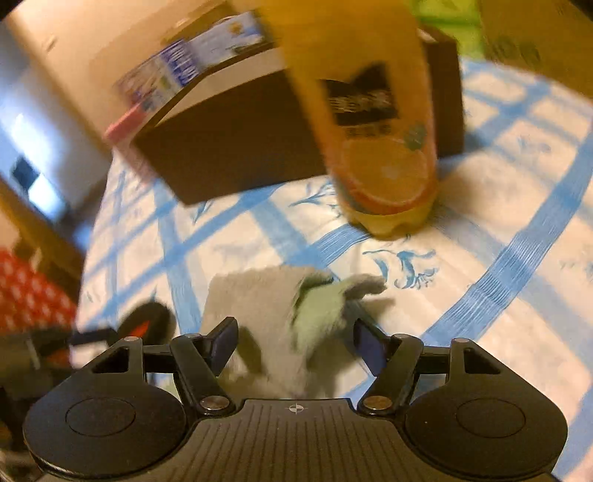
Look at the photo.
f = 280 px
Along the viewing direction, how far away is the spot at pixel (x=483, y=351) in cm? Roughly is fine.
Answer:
8
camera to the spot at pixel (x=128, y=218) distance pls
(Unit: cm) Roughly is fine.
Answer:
41
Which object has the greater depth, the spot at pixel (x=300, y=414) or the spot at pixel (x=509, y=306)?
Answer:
spot at pixel (x=509, y=306)
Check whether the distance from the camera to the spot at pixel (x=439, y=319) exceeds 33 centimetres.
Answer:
No.
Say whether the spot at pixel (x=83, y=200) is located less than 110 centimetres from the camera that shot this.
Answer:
No.
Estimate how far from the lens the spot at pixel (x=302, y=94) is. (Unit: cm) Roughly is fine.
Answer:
15
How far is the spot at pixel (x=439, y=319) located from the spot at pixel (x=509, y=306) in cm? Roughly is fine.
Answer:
5
